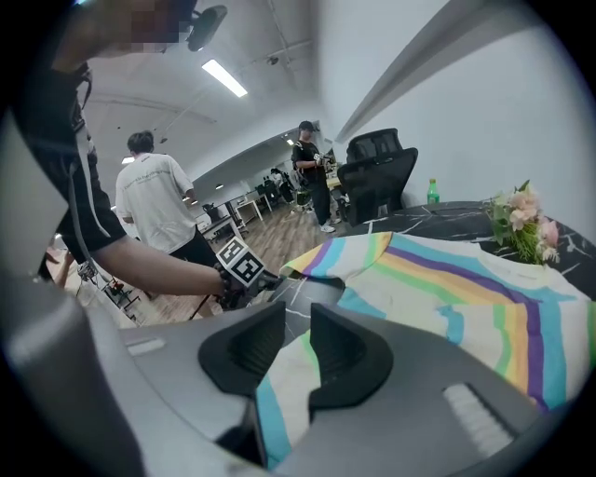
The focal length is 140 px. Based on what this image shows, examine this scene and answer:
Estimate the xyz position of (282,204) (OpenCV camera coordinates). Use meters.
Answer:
(-0.733, -1.137, 5.254)

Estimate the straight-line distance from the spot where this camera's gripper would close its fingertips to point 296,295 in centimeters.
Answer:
15.2

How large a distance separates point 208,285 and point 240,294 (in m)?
0.073

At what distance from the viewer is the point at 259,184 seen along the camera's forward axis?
186.31 inches

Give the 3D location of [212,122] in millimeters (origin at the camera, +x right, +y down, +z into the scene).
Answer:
(-2453, -3080, 2870)

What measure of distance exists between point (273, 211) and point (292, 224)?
2402 mm

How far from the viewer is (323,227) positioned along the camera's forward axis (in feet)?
7.225

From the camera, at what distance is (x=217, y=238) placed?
398.6cm

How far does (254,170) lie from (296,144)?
331.7 centimetres

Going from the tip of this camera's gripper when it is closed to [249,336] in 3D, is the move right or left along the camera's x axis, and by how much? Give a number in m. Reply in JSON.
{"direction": "left", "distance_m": 0.020}

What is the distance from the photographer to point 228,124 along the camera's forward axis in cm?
297.4

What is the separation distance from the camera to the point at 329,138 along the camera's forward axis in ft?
10.134

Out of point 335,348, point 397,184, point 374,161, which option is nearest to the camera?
point 335,348

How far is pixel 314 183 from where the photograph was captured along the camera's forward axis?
6.384 ft

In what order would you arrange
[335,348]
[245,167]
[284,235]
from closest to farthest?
[335,348] → [284,235] → [245,167]

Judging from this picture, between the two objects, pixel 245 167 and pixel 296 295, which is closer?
pixel 296 295

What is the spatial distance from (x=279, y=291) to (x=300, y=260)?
0.099m

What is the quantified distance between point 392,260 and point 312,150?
6.396ft

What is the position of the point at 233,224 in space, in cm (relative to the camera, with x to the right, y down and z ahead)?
(-104.8, -15.6, 201.7)

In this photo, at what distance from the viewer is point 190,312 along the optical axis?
4.472ft

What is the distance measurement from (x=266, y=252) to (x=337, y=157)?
3133mm

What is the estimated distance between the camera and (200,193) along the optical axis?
14.665 ft

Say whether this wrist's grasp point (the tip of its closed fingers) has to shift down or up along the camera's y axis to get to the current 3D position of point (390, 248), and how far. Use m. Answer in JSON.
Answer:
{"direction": "up", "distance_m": 0.025}

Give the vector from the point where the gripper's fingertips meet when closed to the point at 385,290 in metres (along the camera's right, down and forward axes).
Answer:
(0.130, 0.030, 0.075)

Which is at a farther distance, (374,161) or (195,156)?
(195,156)

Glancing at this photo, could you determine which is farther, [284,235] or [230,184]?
[230,184]

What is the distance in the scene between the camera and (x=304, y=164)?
1729mm
